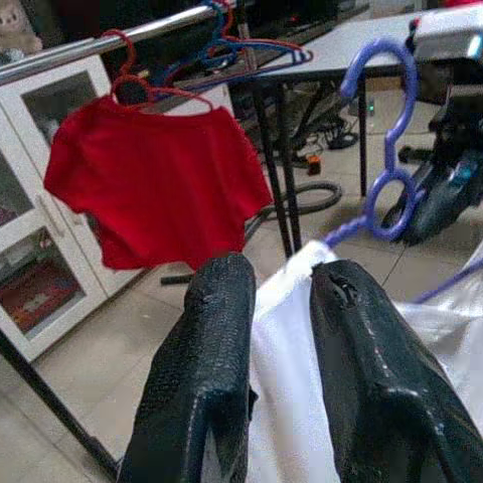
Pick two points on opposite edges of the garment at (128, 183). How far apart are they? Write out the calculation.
Real size ≈ 44.9 cm
Edges: (46, 175), (270, 199)
Size in pixels = √((270 - 46)² + (199 - 175)²) = 225 px
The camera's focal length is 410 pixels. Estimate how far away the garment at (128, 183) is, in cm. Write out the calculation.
Depth = focal length × real size / size in pixels = 410 × 44.9 / 225 = 81.8 cm
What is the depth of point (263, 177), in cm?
85.6
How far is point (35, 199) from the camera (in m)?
1.16
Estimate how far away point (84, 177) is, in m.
0.79
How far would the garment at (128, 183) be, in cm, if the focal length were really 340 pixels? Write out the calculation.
Depth = focal length × real size / size in pixels = 340 × 44.9 / 225 = 67.8 cm
